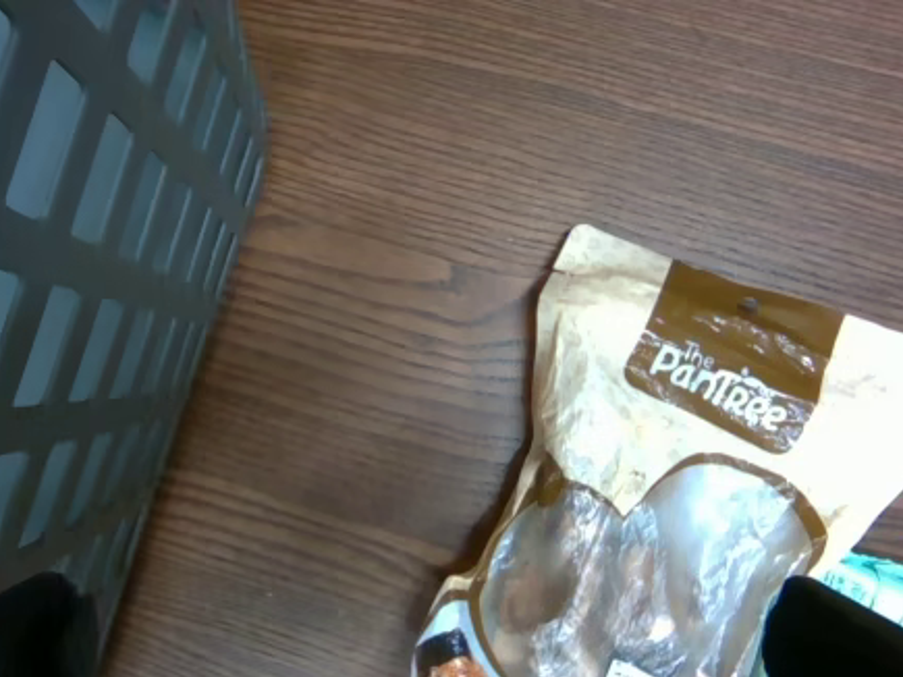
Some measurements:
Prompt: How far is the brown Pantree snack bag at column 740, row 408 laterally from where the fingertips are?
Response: 0.130 metres to the right.

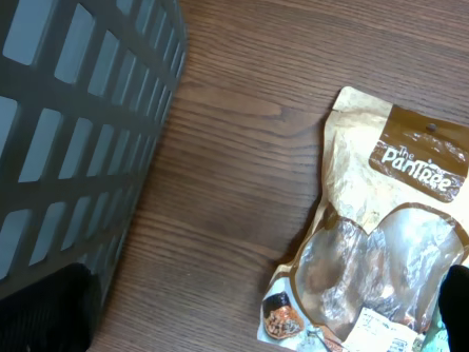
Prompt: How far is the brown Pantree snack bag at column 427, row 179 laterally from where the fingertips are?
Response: 0.130 metres to the right.

